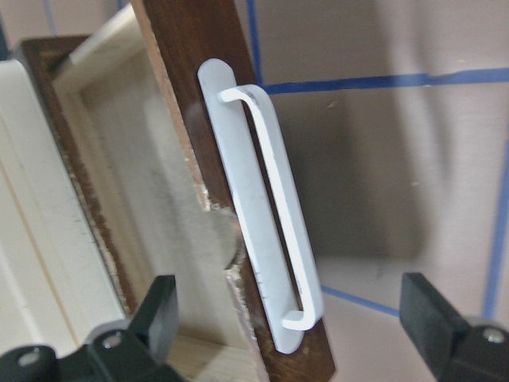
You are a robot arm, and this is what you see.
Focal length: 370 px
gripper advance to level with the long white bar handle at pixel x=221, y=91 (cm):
7.6
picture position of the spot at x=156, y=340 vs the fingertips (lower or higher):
lower
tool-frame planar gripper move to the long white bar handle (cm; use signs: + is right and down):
[-3.6, -8.2]
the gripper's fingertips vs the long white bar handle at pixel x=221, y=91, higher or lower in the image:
lower
